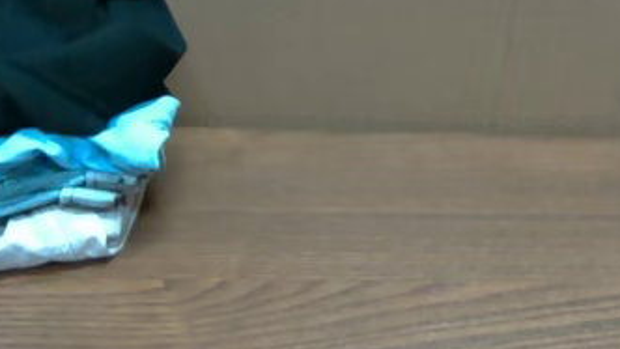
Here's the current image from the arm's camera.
Question: What's the depth of the surface at x=604, y=251 in this frame?
Answer: Approx. 0.434 m

Question: Distance of the surface at x=223, y=140 from camera < 0.48 m? (yes/no)
Answer: No

Question: quick check: the surface at x=245, y=282 or the surface at x=577, y=180 closer to cam?
Answer: The surface at x=245, y=282

Question: So how far away from us is the surface at x=172, y=279 in this picture?
Answer: Approx. 0.401 m

Question: Compute the norm of the vector from the surface at x=551, y=28 to the surface at x=172, y=279.
Answer: Approx. 0.429 m

Question: How far do you reckon the surface at x=604, y=251 is from the surface at x=251, y=69?
Answer: Approx. 0.362 m

